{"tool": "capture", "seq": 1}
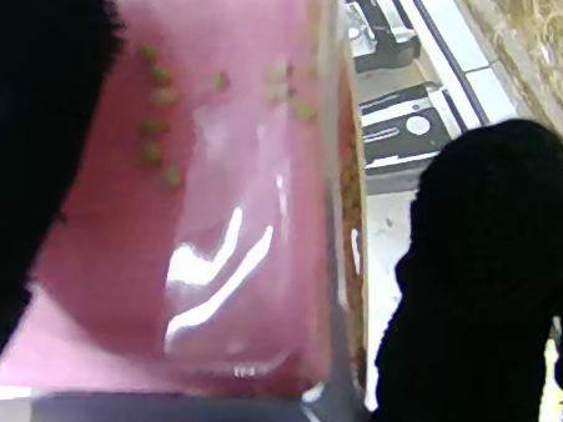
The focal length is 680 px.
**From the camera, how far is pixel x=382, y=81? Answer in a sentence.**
It's 66.4 centimeters away.

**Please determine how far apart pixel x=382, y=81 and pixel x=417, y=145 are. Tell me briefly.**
approx 7.9 centimeters

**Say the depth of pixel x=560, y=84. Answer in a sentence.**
I'd estimate 46.0 centimeters.

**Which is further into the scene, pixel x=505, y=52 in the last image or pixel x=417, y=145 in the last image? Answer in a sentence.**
Pixel x=417, y=145 in the last image sits farther back.

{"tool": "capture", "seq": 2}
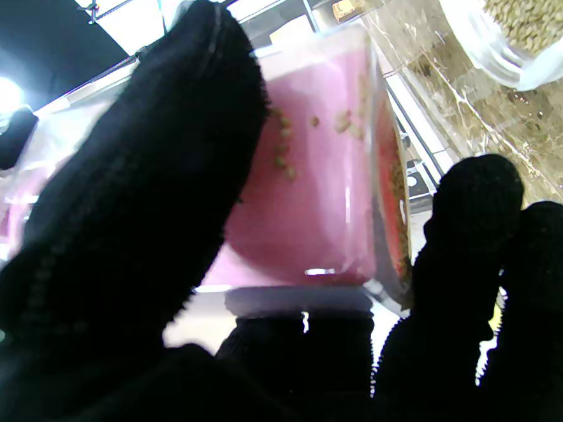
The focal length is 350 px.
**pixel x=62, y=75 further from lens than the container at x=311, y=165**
Yes

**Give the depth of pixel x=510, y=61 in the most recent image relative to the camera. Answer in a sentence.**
The camera is 11.5 centimeters from pixel x=510, y=61 in the most recent image.

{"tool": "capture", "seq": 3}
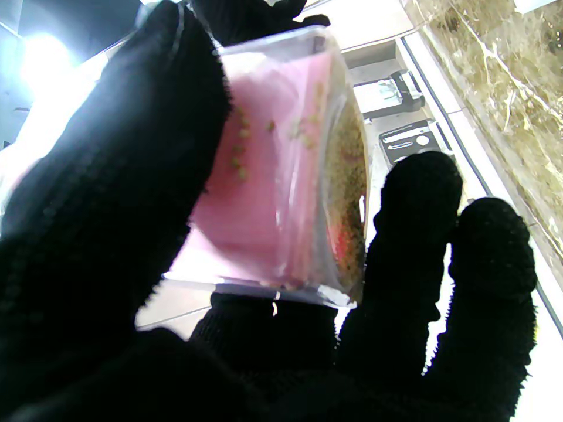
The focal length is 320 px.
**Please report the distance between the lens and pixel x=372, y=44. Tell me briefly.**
About 73.7 centimeters from the camera.

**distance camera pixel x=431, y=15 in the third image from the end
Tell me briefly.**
Roughly 69.4 centimeters.

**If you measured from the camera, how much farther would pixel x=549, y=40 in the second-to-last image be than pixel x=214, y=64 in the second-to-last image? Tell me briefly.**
3.7 centimeters farther.

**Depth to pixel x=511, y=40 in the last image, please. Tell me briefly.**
Somewhere near 31.7 centimeters.

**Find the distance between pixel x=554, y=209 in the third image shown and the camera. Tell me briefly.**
36.4 centimeters.

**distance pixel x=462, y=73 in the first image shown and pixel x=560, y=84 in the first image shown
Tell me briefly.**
19.0 centimeters or so.

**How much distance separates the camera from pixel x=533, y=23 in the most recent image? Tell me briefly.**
Roughly 27.4 centimeters from the viewpoint.

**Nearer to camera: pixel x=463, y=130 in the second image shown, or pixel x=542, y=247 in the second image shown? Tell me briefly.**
Going with pixel x=542, y=247 in the second image shown.

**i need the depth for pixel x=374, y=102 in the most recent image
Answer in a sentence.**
Its depth is about 64.1 centimeters.

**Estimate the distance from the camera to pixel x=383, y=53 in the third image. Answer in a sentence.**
I'd estimate 74.5 centimeters.

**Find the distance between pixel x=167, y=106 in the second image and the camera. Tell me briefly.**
Around 5.9 centimeters.

